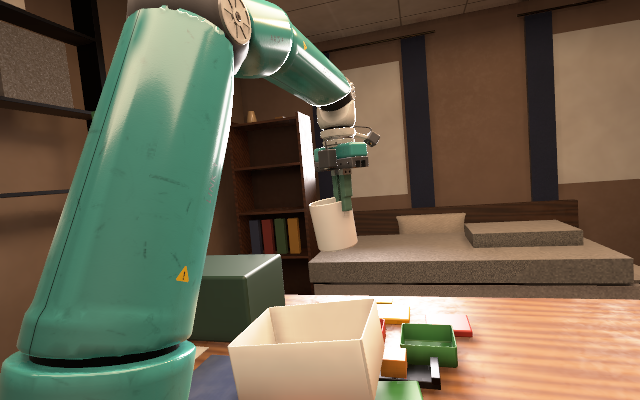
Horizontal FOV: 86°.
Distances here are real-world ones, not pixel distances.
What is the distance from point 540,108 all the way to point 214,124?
377.1 cm

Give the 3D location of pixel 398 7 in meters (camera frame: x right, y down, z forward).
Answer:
(0.721, -1.767, 3.147)

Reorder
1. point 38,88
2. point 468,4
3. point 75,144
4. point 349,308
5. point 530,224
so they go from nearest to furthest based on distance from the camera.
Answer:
1. point 349,308
2. point 38,88
3. point 75,144
4. point 530,224
5. point 468,4

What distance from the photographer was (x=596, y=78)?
3137 millimetres

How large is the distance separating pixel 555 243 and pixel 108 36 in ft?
10.789

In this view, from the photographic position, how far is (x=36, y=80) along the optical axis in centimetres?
154.5

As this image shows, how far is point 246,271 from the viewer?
1114 millimetres

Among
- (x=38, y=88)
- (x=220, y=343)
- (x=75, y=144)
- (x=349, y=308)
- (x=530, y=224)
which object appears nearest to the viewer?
(x=349, y=308)

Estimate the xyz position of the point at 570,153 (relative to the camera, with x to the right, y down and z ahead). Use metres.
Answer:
(2.371, -0.440, 3.246)

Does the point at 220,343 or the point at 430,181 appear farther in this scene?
the point at 430,181

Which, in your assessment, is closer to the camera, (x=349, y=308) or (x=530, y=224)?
(x=349, y=308)

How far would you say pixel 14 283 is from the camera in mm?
1708

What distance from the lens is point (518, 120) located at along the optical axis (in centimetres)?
334.2

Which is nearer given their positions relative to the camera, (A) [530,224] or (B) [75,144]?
(B) [75,144]

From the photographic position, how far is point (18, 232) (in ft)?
5.708

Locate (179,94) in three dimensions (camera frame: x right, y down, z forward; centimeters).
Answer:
(-10.0, -7.5, 24.5)

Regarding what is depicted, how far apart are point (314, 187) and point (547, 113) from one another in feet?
7.566

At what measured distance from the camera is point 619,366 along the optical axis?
810mm

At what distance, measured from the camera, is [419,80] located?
3510 millimetres

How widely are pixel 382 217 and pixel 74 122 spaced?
8.633ft

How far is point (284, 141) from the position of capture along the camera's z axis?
3392mm

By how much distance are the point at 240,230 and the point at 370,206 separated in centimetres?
144.7

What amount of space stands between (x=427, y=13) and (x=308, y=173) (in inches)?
76.63
